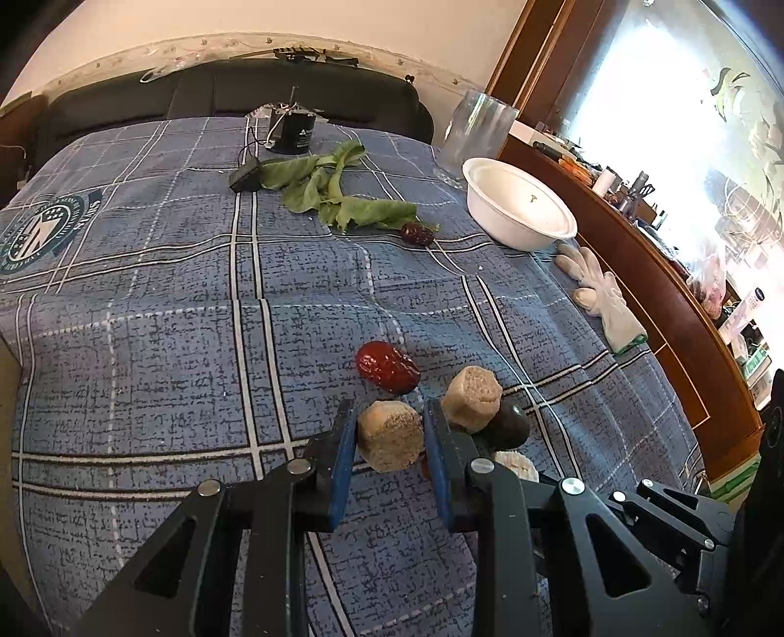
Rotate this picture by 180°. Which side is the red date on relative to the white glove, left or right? right
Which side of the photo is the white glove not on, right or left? left
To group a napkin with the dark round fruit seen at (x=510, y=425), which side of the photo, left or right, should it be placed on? right
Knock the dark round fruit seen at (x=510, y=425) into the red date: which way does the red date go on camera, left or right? left
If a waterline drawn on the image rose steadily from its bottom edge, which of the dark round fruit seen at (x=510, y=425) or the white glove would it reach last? the white glove
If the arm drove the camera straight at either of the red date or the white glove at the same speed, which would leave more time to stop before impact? the white glove
